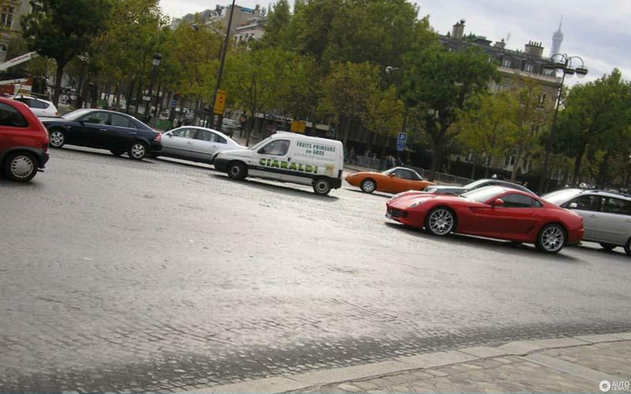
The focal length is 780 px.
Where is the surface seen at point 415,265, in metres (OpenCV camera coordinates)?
(1.57, 1.07, 12.23)

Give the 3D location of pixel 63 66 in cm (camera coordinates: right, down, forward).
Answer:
(-1728, -895, 5356)

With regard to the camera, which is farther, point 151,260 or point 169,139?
point 169,139

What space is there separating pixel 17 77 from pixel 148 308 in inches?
2690

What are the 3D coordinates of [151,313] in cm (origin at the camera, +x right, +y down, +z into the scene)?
(-142, 101, 675)

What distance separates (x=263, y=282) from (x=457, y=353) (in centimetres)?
267

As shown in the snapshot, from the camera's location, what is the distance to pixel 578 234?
60.3ft

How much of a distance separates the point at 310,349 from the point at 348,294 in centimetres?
239

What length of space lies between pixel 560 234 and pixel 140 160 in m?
14.0

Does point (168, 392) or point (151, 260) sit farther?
point (151, 260)

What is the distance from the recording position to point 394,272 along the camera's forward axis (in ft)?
36.4

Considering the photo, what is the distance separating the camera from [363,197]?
29.5m

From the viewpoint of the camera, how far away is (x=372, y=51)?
261 feet

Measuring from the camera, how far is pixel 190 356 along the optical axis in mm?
5805

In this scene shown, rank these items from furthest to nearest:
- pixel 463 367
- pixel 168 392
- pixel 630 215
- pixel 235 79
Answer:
1. pixel 235 79
2. pixel 630 215
3. pixel 463 367
4. pixel 168 392

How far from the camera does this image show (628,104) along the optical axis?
61906mm

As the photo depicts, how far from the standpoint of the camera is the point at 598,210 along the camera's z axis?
2153 cm

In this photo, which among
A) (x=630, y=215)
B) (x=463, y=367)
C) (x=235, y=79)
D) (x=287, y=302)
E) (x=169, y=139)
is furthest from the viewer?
(x=235, y=79)

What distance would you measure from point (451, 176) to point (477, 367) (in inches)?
2088

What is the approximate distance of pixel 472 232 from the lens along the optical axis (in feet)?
58.2

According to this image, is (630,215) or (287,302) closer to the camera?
(287,302)

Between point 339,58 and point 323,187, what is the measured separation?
56231 mm

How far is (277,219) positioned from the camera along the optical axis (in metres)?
15.4
